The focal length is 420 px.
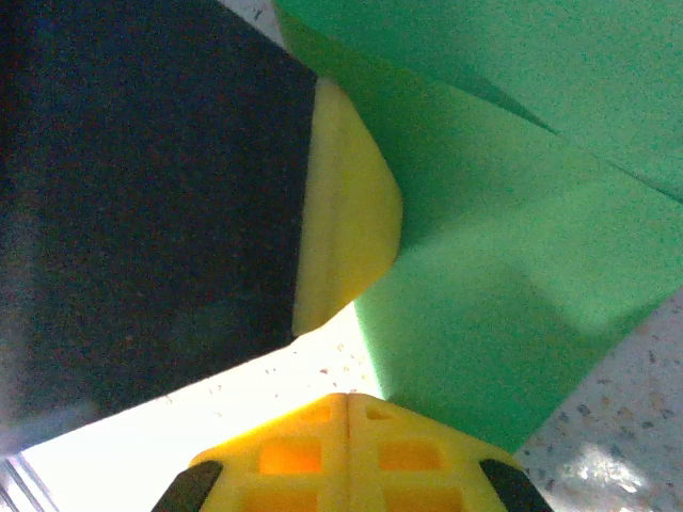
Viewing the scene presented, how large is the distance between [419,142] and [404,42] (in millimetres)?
20

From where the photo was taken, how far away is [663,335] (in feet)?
0.229

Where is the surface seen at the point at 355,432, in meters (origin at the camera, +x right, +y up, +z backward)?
(0.002, -0.030, -0.072)

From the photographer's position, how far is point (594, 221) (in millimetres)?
71

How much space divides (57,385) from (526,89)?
82mm

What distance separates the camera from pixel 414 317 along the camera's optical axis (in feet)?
0.301

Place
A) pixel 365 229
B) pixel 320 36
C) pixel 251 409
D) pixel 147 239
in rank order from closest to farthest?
pixel 147 239, pixel 365 229, pixel 320 36, pixel 251 409

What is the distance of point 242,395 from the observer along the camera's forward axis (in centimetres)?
12.7

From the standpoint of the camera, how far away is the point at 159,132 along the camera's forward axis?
0.045 meters

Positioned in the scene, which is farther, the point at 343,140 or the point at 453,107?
the point at 453,107

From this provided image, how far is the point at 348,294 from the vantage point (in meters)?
0.064

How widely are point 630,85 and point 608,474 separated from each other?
6.9cm

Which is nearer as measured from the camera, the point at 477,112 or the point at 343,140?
the point at 343,140

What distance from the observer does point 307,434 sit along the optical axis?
2.81 inches

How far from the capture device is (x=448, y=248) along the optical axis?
8.5cm

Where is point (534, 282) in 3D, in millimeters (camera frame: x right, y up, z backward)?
(36, -4, -77)

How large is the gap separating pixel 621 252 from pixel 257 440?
0.226 feet

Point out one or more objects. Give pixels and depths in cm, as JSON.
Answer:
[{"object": "green paper", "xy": [512, 288], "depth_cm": 8.0}]
